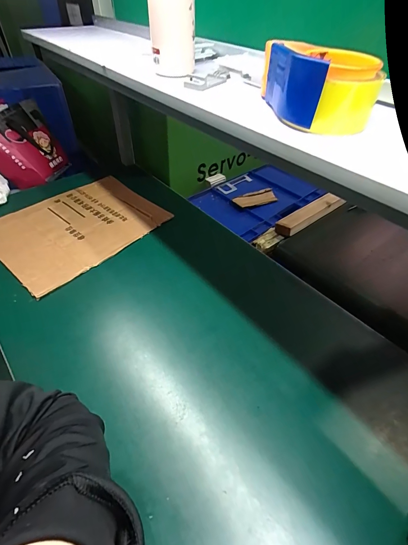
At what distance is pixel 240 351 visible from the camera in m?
0.565

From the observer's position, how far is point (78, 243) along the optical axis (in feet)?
2.459

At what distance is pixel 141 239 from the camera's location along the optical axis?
764 millimetres

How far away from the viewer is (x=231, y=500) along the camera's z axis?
39.9cm

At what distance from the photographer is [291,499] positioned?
1.319ft

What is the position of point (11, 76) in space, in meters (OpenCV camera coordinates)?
(-0.856, -0.872, 1.272)

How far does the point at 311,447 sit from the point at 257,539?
0.472 ft

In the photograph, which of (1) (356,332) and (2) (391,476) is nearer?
(2) (391,476)

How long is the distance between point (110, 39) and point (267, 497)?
102.5 cm

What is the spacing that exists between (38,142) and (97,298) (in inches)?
25.83

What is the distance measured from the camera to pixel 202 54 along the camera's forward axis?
20.13 inches

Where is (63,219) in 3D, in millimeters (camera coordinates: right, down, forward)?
(-402, -151, 816)

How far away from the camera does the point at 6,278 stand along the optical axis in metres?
0.673

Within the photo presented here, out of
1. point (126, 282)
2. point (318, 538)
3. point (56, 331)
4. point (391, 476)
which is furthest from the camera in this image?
point (126, 282)

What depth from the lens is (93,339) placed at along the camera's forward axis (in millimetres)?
570

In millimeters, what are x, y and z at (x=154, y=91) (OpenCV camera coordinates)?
(-73, -266, 421)

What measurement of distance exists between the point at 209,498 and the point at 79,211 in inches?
30.03

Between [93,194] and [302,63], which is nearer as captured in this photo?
[302,63]

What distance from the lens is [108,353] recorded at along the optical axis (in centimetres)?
54.8

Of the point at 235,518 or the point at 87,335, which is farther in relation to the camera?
the point at 87,335

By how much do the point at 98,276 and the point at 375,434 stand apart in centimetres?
62.6

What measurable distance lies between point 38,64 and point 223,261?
1.241 m

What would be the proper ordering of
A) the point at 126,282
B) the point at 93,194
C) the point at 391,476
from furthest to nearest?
1. the point at 93,194
2. the point at 126,282
3. the point at 391,476
